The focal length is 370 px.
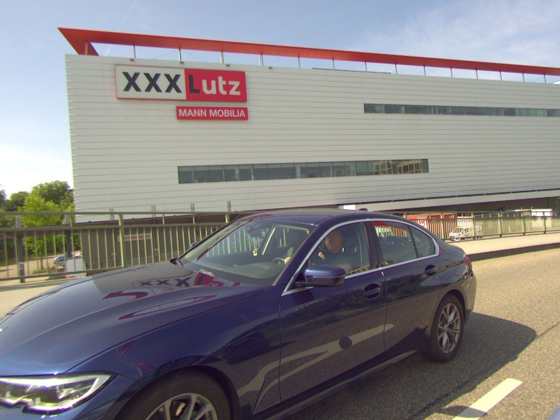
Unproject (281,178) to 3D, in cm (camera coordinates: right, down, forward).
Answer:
(12, -465, 5792)

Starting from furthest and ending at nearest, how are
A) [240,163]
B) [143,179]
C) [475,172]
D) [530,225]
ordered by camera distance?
1. [475,172]
2. [240,163]
3. [143,179]
4. [530,225]

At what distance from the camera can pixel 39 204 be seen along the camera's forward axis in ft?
168

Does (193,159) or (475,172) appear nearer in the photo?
(193,159)

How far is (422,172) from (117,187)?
164 ft

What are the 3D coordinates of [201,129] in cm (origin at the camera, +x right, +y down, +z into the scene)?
(-1142, -1118, 5411)

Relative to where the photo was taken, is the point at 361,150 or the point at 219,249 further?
the point at 361,150

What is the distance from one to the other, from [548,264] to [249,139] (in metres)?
49.4

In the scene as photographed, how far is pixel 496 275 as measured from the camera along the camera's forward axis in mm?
8210

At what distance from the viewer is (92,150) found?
49.5m

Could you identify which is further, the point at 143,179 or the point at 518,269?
the point at 143,179

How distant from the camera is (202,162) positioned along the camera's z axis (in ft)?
178

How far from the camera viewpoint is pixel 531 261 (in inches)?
405

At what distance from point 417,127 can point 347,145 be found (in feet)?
48.3

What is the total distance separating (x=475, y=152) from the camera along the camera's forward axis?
7032cm

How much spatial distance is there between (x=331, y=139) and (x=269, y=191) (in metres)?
13.4

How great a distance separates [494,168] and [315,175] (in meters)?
37.6

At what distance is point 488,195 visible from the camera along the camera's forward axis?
64693 millimetres

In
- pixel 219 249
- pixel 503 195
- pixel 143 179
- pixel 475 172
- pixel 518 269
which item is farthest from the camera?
pixel 475 172

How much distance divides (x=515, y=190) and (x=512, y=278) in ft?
256

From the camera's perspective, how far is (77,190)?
48.9 meters

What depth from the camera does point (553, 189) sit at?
229ft

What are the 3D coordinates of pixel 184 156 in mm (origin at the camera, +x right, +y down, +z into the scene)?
(-13695, -7313, 53290)
